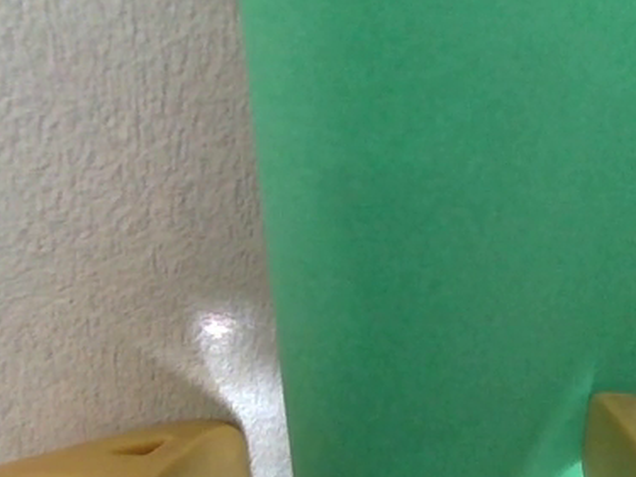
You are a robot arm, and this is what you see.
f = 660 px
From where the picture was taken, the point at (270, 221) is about 2.5 in away.
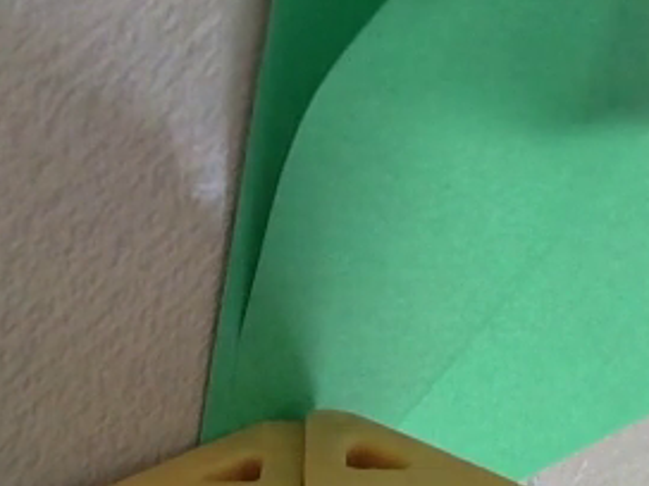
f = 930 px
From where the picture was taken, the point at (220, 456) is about 3.3 in away.
